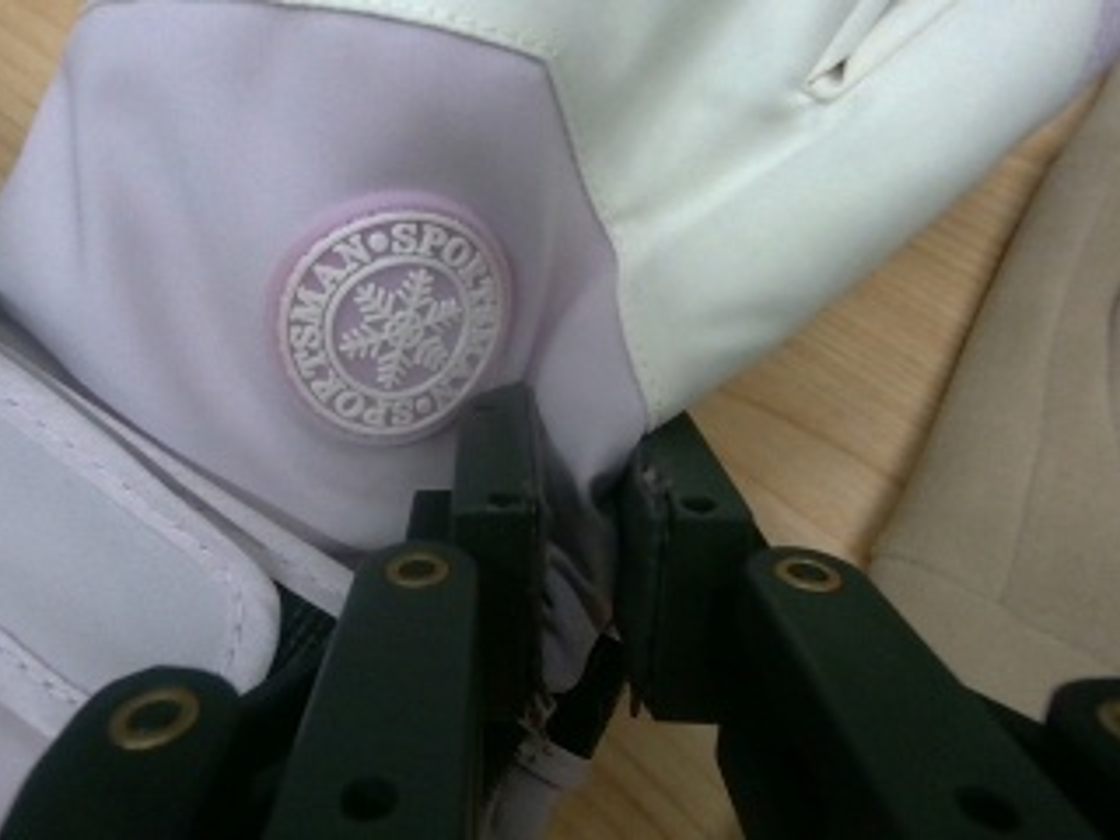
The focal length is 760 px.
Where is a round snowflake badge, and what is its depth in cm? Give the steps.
Pixel: (393, 309)
Edges: (308, 402), (478, 231)
Span in the image = √((478 − 308)² + (402 − 231)²) = 241 px
Physical span ≈ 2.6 cm
Depth = focal length × physical span ÷ span in the image = 760 × 2.6 ÷ 241 = 8.2 cm
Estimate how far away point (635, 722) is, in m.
0.12
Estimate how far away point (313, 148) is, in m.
0.08
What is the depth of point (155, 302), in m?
0.08
